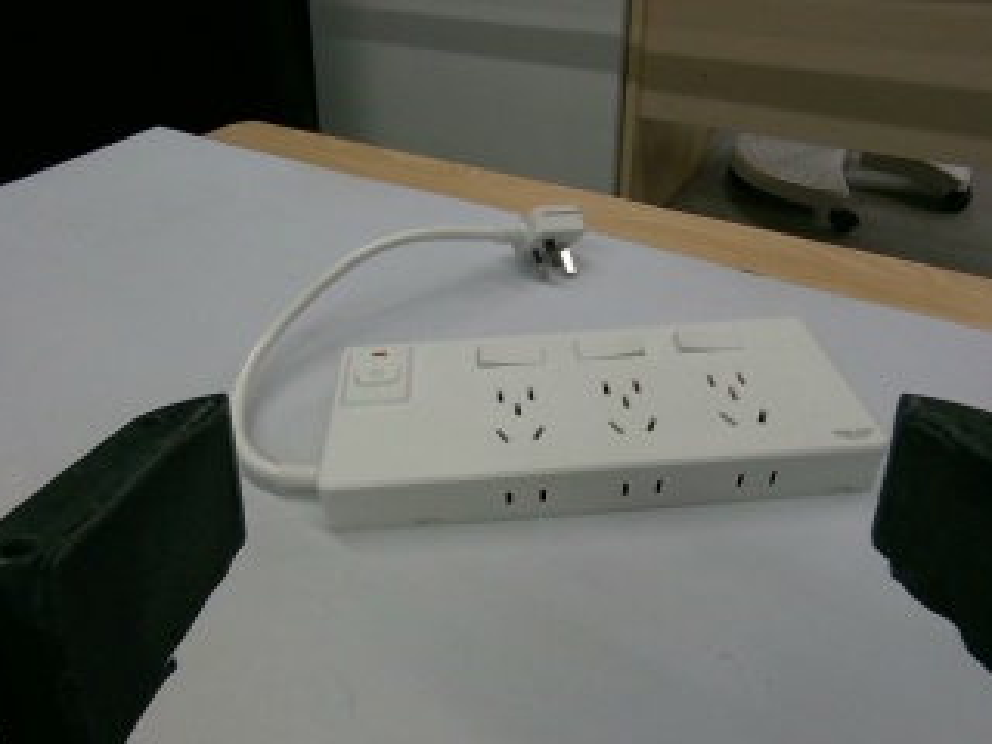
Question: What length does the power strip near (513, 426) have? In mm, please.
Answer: 211 millimetres

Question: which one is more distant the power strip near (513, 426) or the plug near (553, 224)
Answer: The plug

